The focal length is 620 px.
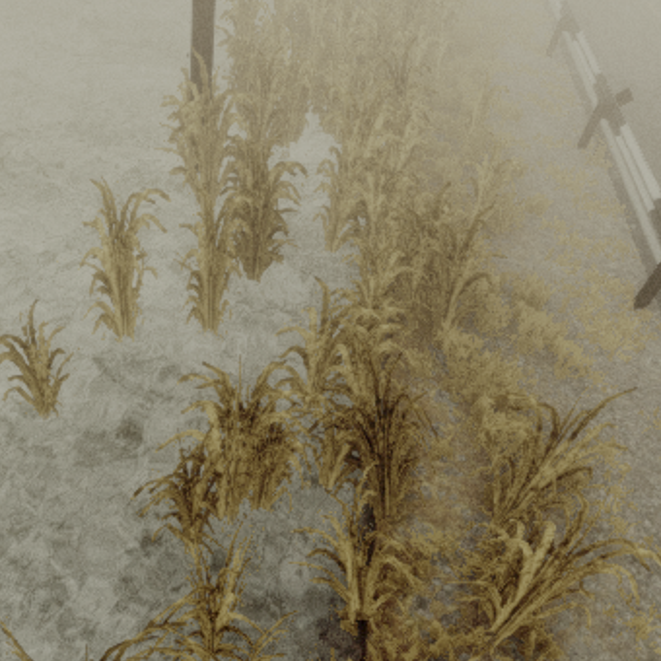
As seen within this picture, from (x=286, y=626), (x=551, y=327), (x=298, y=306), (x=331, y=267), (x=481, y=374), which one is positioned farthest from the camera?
(x=331, y=267)

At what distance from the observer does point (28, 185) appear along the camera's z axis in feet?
28.5

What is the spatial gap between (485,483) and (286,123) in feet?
22.5

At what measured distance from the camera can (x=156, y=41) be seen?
42.4 ft

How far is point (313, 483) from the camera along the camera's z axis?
591 cm

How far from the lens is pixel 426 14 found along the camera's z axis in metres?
12.5

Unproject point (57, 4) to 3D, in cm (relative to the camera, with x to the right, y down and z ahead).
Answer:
(-528, -614, 1322)

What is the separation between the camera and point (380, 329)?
5705 millimetres

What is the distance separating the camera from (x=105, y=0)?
45.5 feet

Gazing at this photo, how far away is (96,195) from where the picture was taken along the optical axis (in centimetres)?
882

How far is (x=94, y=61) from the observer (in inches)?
464

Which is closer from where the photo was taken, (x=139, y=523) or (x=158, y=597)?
(x=158, y=597)

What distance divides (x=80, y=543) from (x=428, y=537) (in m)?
2.95

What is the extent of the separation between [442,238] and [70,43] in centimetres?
889

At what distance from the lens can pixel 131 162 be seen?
31.5 ft

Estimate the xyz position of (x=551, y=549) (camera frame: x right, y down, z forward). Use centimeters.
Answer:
(155, 155, 416)

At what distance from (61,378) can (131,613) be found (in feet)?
7.53

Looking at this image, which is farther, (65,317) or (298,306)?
(298,306)

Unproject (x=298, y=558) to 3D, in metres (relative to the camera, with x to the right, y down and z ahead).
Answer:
(-0.28, 2.04, 5.27)

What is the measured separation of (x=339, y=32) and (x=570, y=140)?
190 inches

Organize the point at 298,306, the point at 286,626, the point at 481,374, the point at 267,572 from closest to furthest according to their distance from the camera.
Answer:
the point at 286,626 → the point at 267,572 → the point at 481,374 → the point at 298,306

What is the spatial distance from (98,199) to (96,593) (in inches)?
224

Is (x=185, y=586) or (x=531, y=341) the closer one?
(x=185, y=586)
